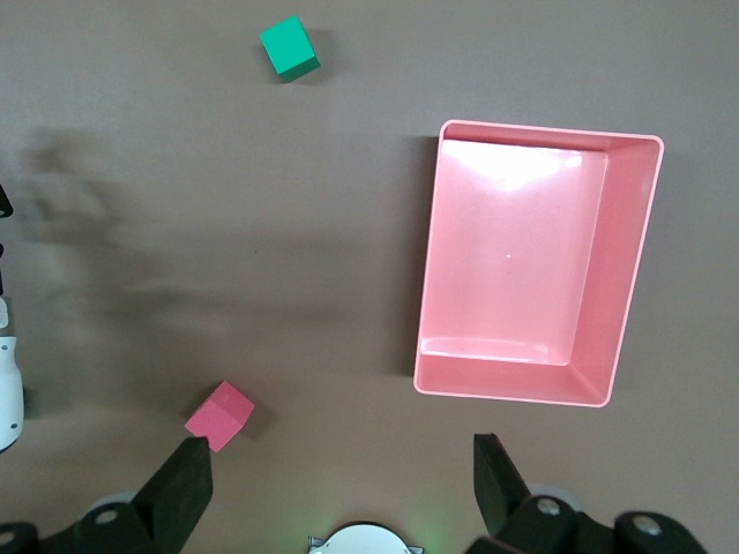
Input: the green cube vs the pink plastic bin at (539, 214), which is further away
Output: The pink plastic bin
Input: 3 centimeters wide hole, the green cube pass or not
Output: No
